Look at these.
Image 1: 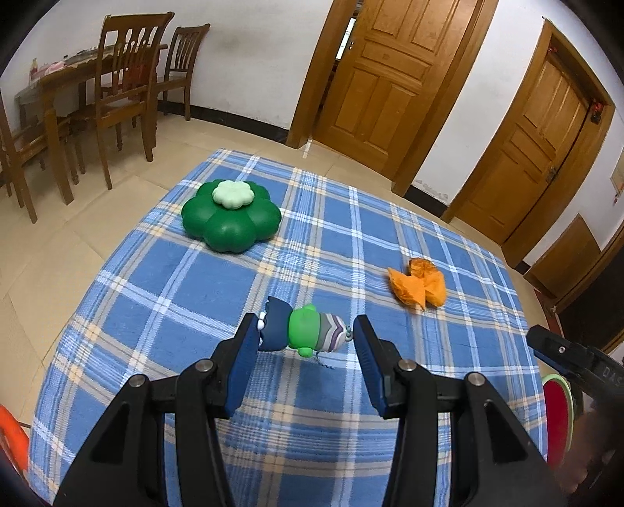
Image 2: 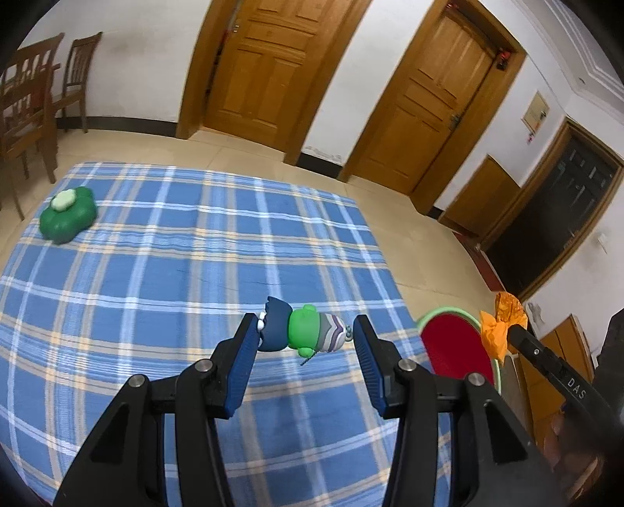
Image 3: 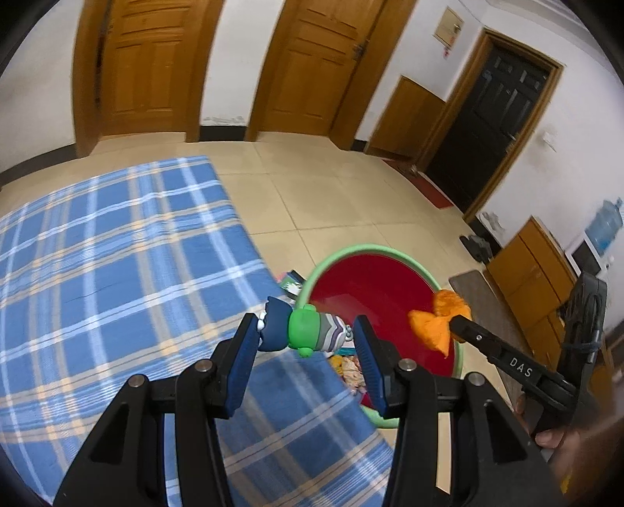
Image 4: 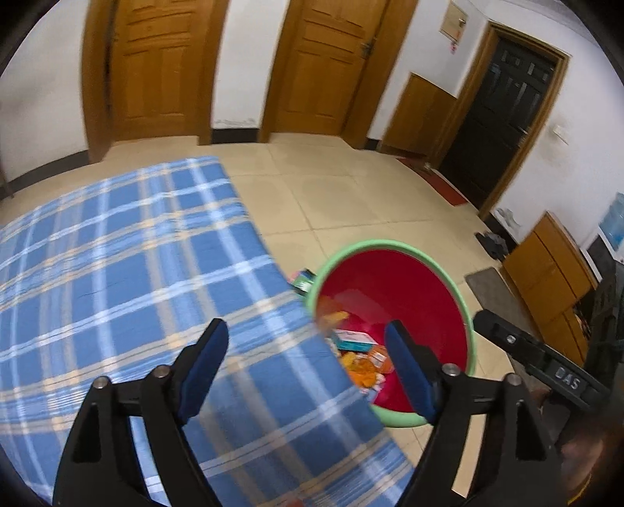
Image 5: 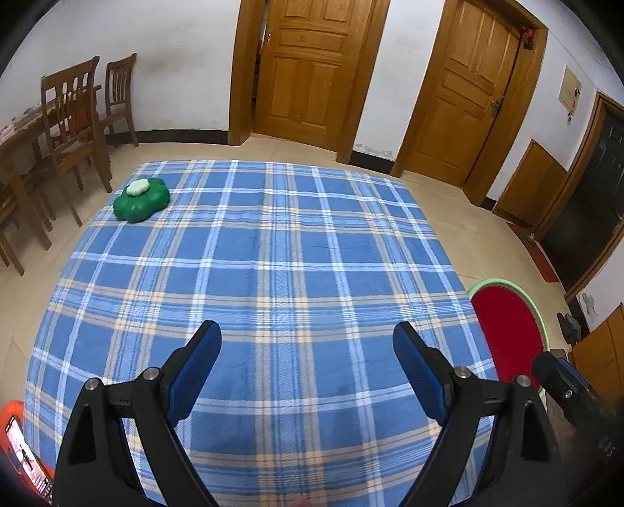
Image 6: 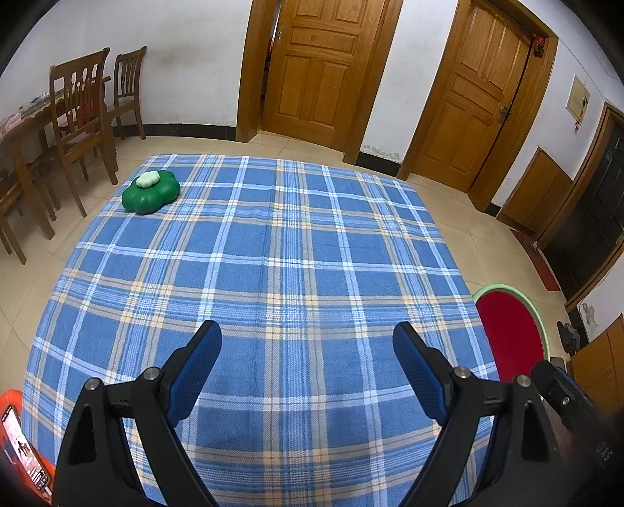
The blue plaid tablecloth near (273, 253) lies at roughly 274 millimetres from the camera.
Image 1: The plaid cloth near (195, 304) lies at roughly 164 millimetres from the camera.
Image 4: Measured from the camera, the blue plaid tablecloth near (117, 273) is 186 millimetres away.
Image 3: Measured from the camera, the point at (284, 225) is 1142 millimetres away.
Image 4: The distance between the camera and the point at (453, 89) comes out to 1683 millimetres.
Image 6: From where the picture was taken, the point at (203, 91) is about 1424 millimetres away.
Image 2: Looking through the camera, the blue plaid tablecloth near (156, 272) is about 213 millimetres away.
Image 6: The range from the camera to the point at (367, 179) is 444 millimetres.
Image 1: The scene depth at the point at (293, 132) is 1641 millimetres.
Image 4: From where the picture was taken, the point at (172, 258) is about 215 millimetres away.
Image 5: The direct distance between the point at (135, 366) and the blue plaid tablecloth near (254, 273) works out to 161 millimetres.
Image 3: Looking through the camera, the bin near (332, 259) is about 311 millimetres away.
